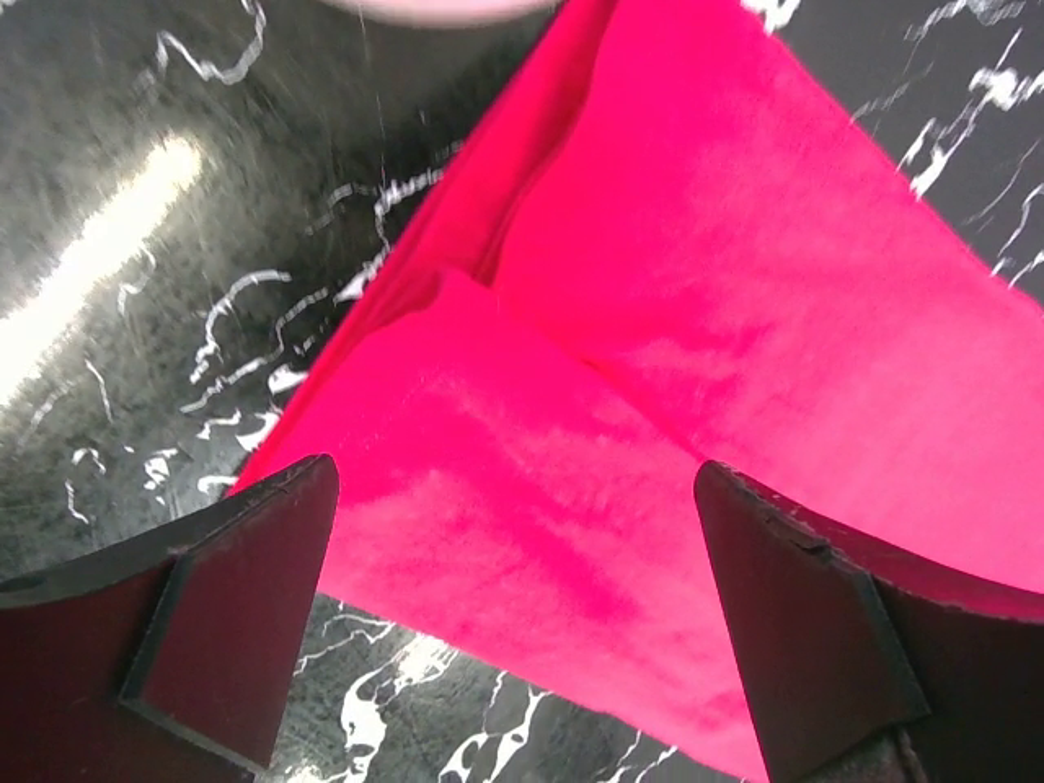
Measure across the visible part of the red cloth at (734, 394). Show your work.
Real size ≈ 21.9 cm
Endpoints: (531, 679), (894, 171)
Apparent size = √((894 - 531)² + (679 - 171)²) = 624 px
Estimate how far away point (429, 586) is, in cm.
20.8
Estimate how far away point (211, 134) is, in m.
0.162
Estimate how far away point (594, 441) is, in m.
0.210
